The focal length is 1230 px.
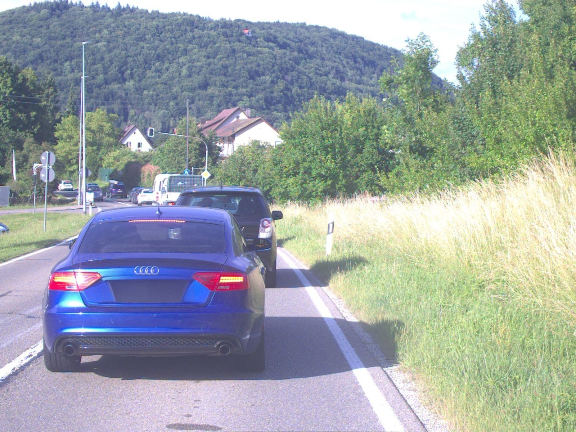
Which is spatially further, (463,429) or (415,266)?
(415,266)

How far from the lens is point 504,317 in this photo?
41.0 ft

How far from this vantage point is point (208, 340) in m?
9.28

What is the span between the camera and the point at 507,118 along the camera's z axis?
3190cm

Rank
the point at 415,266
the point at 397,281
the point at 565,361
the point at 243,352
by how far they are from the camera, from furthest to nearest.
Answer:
1. the point at 415,266
2. the point at 397,281
3. the point at 565,361
4. the point at 243,352

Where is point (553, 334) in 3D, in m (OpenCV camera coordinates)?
(2.33, 1.03, 10.81)

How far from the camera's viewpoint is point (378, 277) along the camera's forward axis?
18.6m

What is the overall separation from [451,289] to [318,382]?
23.4 ft

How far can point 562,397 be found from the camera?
24.8 feet

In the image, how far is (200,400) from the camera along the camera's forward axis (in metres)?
9.05

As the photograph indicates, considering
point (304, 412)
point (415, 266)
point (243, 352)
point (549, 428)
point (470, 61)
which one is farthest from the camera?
point (470, 61)

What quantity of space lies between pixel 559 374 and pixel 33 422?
3.70 m

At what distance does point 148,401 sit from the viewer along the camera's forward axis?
29.6 ft

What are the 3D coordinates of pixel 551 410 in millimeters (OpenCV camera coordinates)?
(1572, 1157, 7362)

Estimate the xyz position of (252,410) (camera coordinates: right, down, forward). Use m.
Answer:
(-0.25, 1.37, 8.77)

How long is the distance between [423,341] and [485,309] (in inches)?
84.3

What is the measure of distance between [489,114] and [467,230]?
35.3 ft

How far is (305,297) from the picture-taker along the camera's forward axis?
1785 cm

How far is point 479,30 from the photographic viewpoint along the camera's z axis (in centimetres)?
4171

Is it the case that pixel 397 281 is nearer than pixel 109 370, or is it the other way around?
pixel 109 370

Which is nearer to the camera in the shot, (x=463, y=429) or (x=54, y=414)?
(x=463, y=429)

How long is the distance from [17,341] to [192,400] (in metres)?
3.96

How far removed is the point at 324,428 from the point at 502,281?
9180 millimetres
